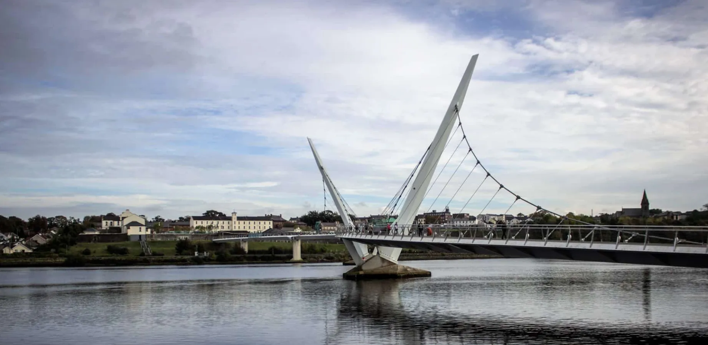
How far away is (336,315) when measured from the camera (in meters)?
37.4

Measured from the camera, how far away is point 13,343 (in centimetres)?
2853

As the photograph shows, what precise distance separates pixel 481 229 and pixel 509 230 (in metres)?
3.41

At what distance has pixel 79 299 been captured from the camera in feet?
154

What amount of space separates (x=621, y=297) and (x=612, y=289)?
20.8 ft

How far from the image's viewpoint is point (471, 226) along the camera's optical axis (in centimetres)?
3950

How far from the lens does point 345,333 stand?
3108 centimetres

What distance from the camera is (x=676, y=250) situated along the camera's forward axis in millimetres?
25562

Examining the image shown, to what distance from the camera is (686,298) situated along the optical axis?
4147 centimetres

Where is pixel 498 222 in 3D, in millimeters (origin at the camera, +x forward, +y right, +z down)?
(68438, 13645, 4763)

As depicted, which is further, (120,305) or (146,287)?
(146,287)

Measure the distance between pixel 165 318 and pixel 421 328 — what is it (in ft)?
42.8

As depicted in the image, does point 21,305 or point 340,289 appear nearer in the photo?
point 21,305

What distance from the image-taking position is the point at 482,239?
3669 cm

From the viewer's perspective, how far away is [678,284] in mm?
53062

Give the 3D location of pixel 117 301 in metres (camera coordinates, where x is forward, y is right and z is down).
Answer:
(45.25, -14.75, 8.07)

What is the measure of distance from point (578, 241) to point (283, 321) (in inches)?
559

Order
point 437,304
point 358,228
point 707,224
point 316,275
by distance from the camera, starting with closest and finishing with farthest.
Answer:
point 437,304 < point 707,224 < point 358,228 < point 316,275

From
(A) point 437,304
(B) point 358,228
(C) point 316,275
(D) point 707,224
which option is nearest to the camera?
(A) point 437,304

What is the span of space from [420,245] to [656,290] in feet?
54.2

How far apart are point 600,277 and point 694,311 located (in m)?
28.0

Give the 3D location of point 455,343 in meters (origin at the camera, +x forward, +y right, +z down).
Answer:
(27.73, 3.88, 6.55)
